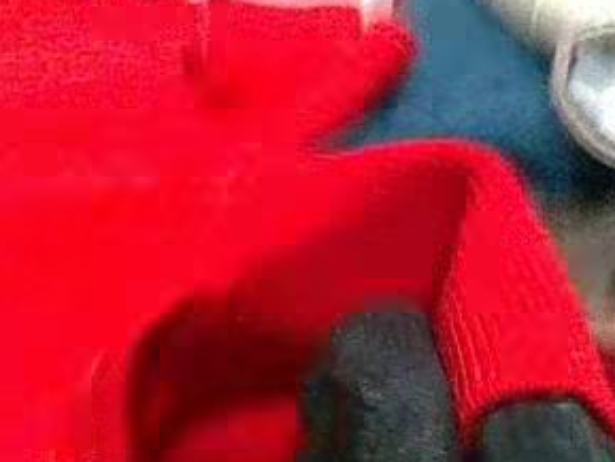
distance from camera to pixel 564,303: 8.2 cm
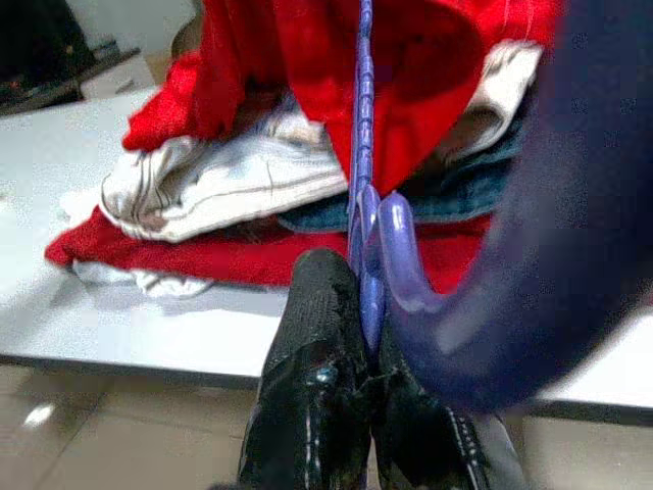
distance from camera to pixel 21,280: 37.6 cm
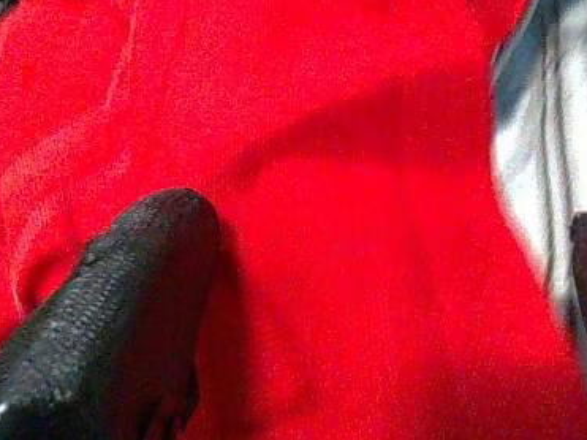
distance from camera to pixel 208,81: 12.0 cm
